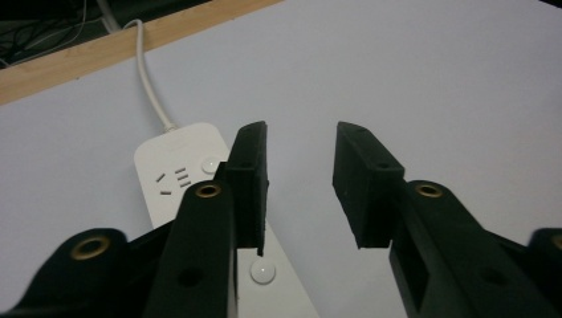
Q: Need depth of the strip near (174, 174) from the camera. Measure in centimetres. No need to be exact. Number only.
A: 20
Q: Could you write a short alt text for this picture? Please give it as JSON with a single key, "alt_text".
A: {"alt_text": "A black robot gripper held open above a white tabletop with a white power strip on the left."}
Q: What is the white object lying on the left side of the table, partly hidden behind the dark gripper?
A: It is a white power strip with a cord coming out of its far end.
Q: Depth estimate for the surface at (104, 159), please. Measure in centimetres. No need to be exact. Number only.
A: 25
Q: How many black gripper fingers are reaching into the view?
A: Two fingers
Q: how far is the round button near (263, 272) from the strip near (174, 174) in real life
Measure in centimetres. No need to be exact. Number only.
A: 9
Q: closer to camera: the surface at (448, 166) or the round button near (263, 272)?
A: round button near (263, 272)
